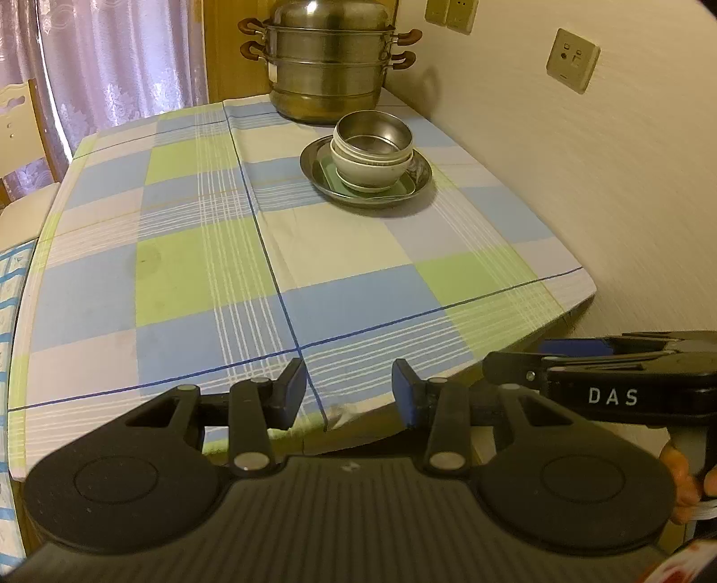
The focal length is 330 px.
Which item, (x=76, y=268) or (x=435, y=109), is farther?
(x=435, y=109)

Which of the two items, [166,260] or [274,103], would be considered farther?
[274,103]

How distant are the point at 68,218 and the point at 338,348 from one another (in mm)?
524

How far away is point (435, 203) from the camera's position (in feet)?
1.73

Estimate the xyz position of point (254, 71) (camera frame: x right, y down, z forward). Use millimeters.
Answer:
(-245, -547, 710)

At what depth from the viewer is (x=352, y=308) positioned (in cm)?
38.2

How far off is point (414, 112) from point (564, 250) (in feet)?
1.68

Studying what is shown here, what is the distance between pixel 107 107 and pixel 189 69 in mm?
464

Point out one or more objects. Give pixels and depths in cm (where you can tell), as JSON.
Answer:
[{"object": "green dish", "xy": [334, 181]}, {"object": "white bowl", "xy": [367, 172], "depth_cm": 46.1}, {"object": "tiered steamer pot", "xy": [329, 67], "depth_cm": 55.4}, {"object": "steel plate", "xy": [313, 167], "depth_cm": 52.1}, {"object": "checked tablecloth", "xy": [179, 269], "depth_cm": 39.1}, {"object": "steel bowl", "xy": [374, 130], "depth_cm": 49.8}]

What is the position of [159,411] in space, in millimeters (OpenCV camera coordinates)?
(-53, 35, 77)

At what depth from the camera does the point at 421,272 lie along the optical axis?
0.43 m

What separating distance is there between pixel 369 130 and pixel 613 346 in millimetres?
462

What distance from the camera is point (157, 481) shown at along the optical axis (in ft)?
0.16

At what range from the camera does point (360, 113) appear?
48.0cm

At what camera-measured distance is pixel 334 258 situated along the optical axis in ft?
1.40

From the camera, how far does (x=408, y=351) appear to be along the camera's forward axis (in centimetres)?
35.3

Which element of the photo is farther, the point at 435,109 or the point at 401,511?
the point at 435,109

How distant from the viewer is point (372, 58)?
56.9 centimetres
